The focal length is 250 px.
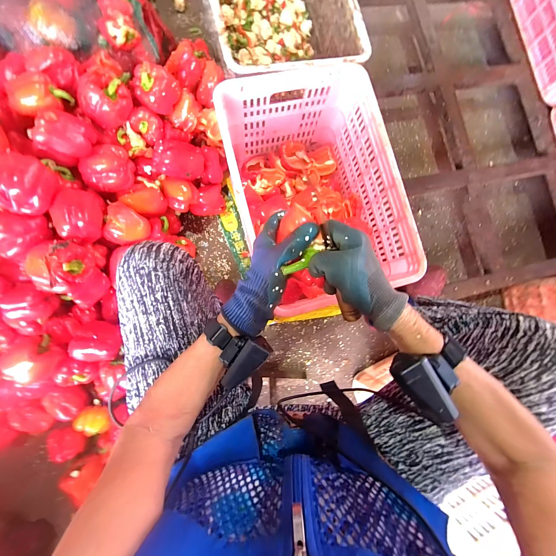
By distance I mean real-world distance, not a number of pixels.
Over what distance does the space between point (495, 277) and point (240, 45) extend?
106.8 cm

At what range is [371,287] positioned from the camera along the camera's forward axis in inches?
10.64

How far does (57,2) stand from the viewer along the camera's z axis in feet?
1.712

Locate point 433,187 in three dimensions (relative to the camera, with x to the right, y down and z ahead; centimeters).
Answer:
(47.6, -27.6, 76.1)

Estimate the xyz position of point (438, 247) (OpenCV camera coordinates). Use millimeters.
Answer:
(564, -108, 875)

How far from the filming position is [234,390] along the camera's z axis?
391mm

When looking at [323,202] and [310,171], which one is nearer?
[323,202]

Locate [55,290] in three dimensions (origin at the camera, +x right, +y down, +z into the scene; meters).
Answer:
(-0.438, 0.024, 0.490)

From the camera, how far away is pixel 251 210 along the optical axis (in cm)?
68.1

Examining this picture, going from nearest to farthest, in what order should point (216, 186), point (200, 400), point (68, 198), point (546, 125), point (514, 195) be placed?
point (200, 400) < point (68, 198) < point (216, 186) < point (546, 125) < point (514, 195)

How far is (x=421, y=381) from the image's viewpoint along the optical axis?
9.35 inches

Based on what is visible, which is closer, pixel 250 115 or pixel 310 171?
pixel 250 115

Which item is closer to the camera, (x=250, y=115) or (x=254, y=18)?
(x=250, y=115)

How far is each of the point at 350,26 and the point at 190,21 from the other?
2.028ft

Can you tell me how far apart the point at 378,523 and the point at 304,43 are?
116.7cm

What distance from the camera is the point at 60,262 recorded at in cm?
47.2

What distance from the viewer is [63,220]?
0.495m

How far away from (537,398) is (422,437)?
131 mm

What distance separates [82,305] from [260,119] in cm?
61.4

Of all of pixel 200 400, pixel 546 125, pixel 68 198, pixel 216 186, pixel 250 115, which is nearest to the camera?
pixel 200 400

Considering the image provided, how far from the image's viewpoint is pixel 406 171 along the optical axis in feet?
2.899

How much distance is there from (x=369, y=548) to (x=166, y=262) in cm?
35.2

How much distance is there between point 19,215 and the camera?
463 mm
